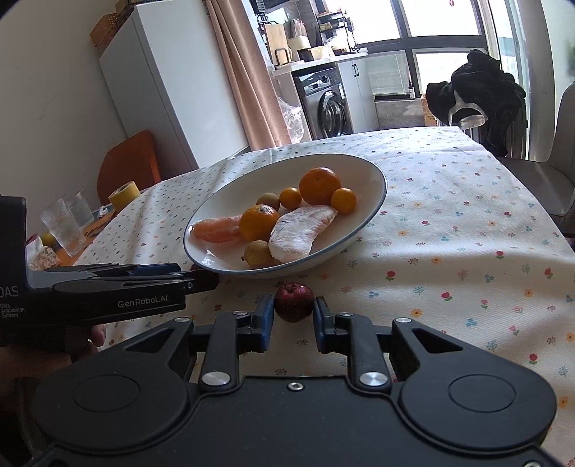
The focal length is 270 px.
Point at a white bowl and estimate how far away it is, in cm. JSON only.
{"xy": [358, 174], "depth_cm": 27.0}
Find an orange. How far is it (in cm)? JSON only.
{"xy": [318, 184], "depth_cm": 26.5}
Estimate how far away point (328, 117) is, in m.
1.750
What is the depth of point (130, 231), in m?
0.417
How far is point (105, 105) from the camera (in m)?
1.036
